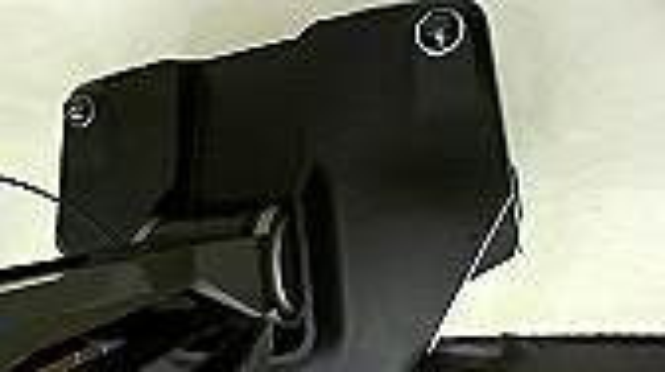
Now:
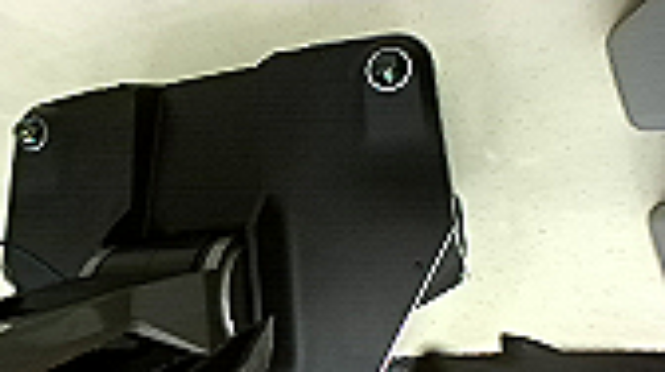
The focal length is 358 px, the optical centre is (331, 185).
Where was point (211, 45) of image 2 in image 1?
[246, 23]
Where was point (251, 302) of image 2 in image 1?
[299, 267]
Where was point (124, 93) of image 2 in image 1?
[167, 69]
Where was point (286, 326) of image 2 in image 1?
[334, 294]
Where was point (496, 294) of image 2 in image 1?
[545, 274]
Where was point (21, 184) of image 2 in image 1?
[72, 159]
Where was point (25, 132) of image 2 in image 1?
[73, 108]
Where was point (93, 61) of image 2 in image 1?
[131, 44]
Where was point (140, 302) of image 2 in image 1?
[199, 261]
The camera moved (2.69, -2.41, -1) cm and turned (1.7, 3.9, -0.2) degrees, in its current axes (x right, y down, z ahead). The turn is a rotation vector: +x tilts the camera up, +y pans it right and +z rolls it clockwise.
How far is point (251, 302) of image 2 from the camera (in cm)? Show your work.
Same point in image 1: (299, 267)
Lens distortion: small
With the camera's turn undone = (299, 267) rotated by (-1.7, -3.9, 0.2) degrees = (274, 279)
Shift in x = 274 - 251 = 23 px
Pixels from centre = 274 - 331 = -57 px
Depth = (focal length * move right - pixels from centre * move ahead) / shift = (358 * 2.69 - (-57) * (-1)) / 23 = (963.02 - 57) / 23 = 906.02 / 23 = 39.4 cm
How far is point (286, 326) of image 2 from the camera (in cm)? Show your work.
Same point in image 1: (334, 294)
Lens distortion: small
With the camera's turn undone = (334, 294) rotated by (-1.7, -3.9, 0.2) degrees = (309, 306)
Shift in x = 309 - 286 = 23 px
Pixels from centre = 309 - 331 = -22 px
Depth = (focal length * move right - pixels from centre * move ahead) / shift = (358 * 2.69 - (-22) * (-1)) / 23 = (963.02 - 22) / 23 = 941.02 / 23 = 40.9 cm
